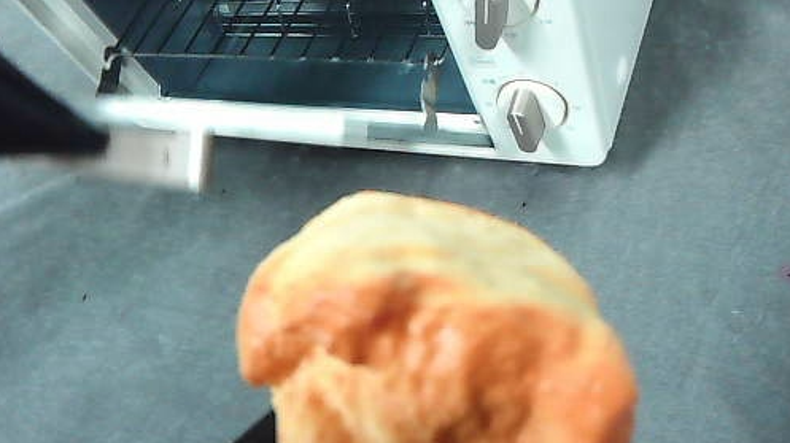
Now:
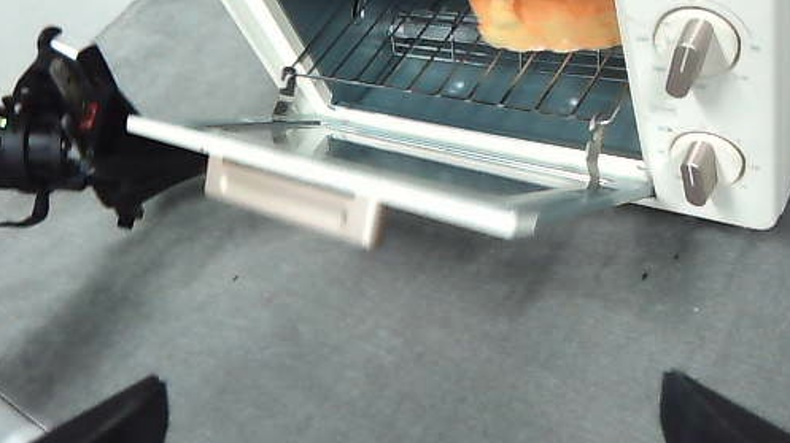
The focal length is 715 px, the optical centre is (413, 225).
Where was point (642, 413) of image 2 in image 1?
hidden
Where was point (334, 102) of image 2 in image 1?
[165, 94]
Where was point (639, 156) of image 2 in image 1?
[473, 110]
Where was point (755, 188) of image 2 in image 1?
[581, 127]
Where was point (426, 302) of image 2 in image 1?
hidden
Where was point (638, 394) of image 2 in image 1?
hidden
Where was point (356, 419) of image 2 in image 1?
[232, 422]
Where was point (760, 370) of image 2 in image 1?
[610, 301]
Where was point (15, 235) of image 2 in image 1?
out of view
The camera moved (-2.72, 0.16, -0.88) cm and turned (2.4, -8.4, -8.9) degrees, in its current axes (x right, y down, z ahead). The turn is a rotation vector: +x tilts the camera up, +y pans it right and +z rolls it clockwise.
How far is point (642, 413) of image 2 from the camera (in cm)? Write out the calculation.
Same point in image 1: hidden, so can't triangulate
Depth: about 37.6 cm
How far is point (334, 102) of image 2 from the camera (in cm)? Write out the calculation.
Same point in image 1: (165, 94)
Lens distortion: small
With the camera's turn undone = (165, 94) rotated by (-2.4, 8.4, 8.9) degrees = (298, 102)
Parallax in x = 298 - 334 = -36 px
Pixels from centre = 298 - 413 = -115 px
Depth = (focal length * move right - pixels from centre * move ahead) / parallax = (715 * (-2.72) - (-115) * (-0.88)) / (-36) = (-1944.8 - 101.2) / (-36) = -2046 / (-36) = 56.8 cm
